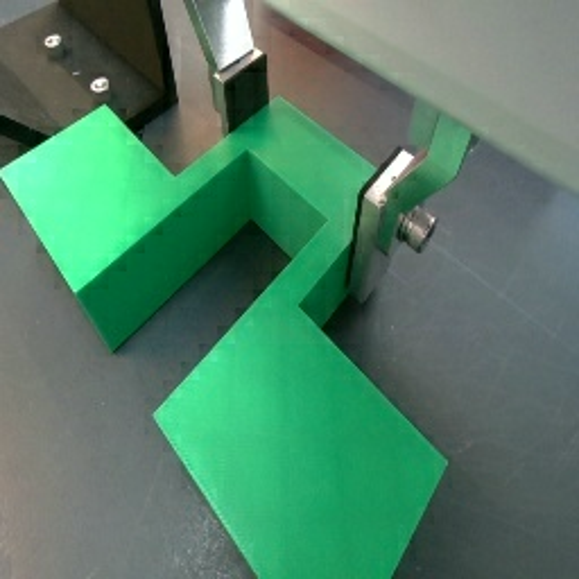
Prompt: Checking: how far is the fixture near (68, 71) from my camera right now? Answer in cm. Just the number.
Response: 20.0

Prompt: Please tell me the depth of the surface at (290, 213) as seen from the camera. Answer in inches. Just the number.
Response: 5.7

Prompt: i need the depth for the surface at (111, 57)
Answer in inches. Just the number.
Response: 8.1

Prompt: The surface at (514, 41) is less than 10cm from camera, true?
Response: yep

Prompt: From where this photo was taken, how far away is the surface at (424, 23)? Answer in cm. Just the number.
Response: 6.4

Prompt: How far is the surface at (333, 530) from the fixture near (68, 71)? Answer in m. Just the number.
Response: 0.224

